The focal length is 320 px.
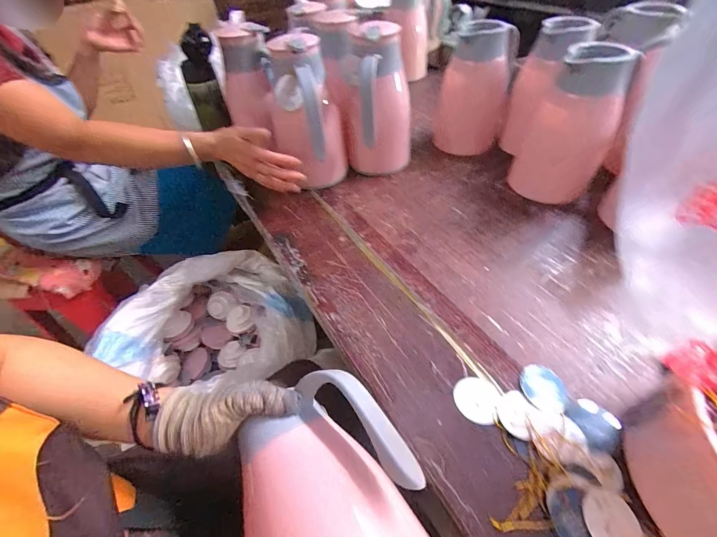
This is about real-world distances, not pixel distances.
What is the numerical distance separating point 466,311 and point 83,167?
3.210 ft

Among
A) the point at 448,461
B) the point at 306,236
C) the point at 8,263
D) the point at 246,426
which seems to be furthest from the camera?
the point at 8,263

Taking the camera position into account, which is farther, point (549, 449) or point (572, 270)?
point (572, 270)

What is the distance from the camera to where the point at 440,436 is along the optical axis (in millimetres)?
357

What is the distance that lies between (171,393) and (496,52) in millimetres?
777

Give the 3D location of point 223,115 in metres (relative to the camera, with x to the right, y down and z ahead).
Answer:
(-0.341, -0.385, 0.812)

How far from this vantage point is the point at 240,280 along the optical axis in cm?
87.5

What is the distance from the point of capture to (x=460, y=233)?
0.566 m

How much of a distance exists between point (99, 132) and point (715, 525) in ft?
3.036

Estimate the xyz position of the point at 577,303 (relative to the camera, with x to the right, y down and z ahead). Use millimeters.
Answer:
(308, 49, 453)

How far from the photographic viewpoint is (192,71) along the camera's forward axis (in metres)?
0.800

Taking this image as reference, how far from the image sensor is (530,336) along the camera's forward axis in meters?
0.427

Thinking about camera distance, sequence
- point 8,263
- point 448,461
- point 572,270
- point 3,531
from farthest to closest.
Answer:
1. point 8,263
2. point 572,270
3. point 448,461
4. point 3,531

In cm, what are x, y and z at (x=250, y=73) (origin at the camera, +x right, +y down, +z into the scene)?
(-24.0, -43.5, 72.0)

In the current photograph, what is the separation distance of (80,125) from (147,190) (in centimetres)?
36.1

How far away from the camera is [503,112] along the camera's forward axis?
28.73 inches

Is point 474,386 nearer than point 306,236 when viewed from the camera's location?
Yes

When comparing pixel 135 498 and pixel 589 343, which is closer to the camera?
pixel 135 498

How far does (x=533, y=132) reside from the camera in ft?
1.988

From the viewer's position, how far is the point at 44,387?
311mm

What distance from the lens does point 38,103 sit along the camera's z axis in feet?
1.756

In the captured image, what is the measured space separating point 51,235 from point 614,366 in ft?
3.789

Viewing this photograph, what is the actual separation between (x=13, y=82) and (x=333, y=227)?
0.557 meters
